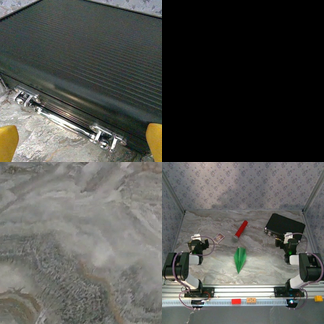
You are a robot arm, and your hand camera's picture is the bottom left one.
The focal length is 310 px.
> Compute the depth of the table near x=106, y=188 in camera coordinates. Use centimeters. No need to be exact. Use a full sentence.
The distance from the camera to the table near x=106, y=188 is 21 cm.
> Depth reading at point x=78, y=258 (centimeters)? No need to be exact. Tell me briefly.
Point x=78, y=258 lies at roughly 18 cm from the camera.
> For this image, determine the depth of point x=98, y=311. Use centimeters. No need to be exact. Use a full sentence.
From the viewpoint of this photo, point x=98, y=311 is 16 cm away.
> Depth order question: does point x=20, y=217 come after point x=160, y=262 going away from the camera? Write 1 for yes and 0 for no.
1
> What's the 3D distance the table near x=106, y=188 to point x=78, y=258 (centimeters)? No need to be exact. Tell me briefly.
From the table near x=106, y=188 to point x=78, y=258 it is 6 cm.
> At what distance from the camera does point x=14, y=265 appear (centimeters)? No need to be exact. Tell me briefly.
The picture puts point x=14, y=265 at a depth of 18 cm.
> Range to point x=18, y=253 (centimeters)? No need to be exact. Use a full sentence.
From the viewpoint of this photo, point x=18, y=253 is 19 cm away.
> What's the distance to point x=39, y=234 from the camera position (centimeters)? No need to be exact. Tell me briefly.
The camera sees point x=39, y=234 at a depth of 19 cm.
